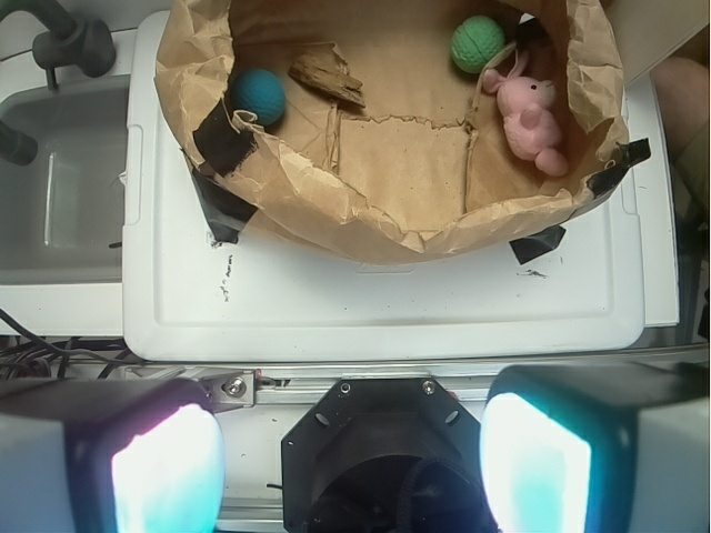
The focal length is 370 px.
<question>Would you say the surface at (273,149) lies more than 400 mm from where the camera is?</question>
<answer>no</answer>
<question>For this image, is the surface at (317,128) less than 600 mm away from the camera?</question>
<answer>yes</answer>
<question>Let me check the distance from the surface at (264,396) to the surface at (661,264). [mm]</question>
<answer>344 mm</answer>
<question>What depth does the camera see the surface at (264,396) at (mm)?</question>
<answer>282 mm</answer>
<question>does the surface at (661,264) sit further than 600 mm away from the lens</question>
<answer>no</answer>
